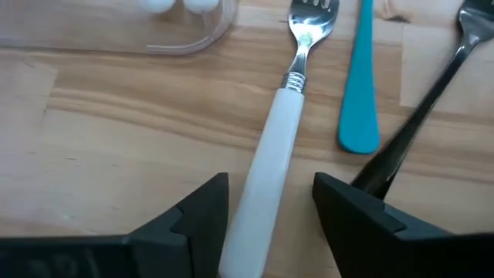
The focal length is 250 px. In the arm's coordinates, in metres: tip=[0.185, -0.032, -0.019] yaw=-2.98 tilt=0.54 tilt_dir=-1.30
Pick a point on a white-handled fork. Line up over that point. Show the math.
White-handled fork: at (272, 157)
Going straight down, the gripper lands at: (276, 180)
Error right in the image ≈ -0.002 m
Error up in the image ≈ 0.009 m
Image right, in the arm's axes = (cos(yaw), sin(yaw)) = (cos(-2.98), sin(-2.98)) = (-0.987, -0.161)
Image up, in the arm's axes = (-sin(yaw), cos(yaw)) = (0.161, -0.987)
Move = error right × image right + error up × image up = -0.002 × (-0.987, -0.161) + 0.009 × (0.161, -0.987) = (0.003, -0.009) m
Target = tip + move = (0.185, -0.032) + (0.003, -0.009) = (0.188, -0.041) m
Distance to move = √(0.003² + (-0.009)²) = 0.009 m
Already lined up (within 0.02 m)? 0.009 < 0.02, so yes
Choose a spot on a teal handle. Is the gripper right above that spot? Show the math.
Teal handle: at (359, 85)
Going straight down, the gripper lands at: (276, 180)
Error right in the image ≈ 0.041 m
Error up in the image ≈ 0.045 m
Image right, in the arm's axes = (cos(yaw), sin(yaw)) = (cos(-2.98), sin(-2.98)) = (-0.987, -0.161)
Image up, in the arm's axes = (-sin(yaw), cos(yaw)) = (0.161, -0.987)
Move = error right × image right + error up × image up = 0.041 × (-0.987, -0.161) + 0.045 × (0.161, -0.987) = (-0.033, -0.051) m
Target = tip + move = (0.185, -0.032) + (-0.033, -0.051) = (0.152, -0.083) m
Distance to move = √((-0.033)² + (-0.051)²) = 0.061 m
Lined up (within 0.02 m)? 0.061 ≥ 0.02, so no
